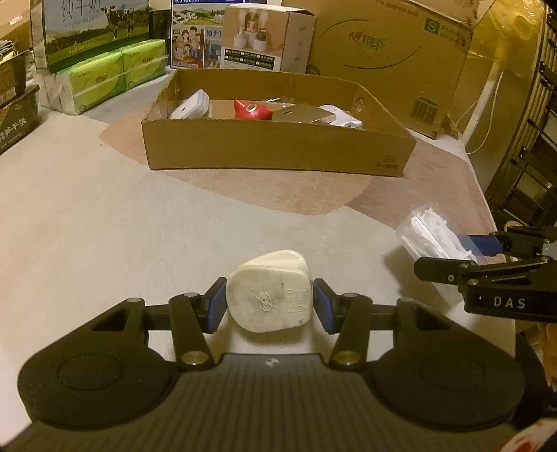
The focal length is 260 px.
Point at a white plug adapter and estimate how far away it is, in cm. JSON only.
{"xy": [269, 291], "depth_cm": 13.3}
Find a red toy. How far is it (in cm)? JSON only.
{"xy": [252, 110], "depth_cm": 26.9}
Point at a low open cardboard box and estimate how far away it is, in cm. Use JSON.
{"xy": [275, 146], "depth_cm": 27.8}
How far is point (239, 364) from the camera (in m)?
0.058
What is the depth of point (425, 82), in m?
0.401
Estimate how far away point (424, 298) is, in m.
0.210
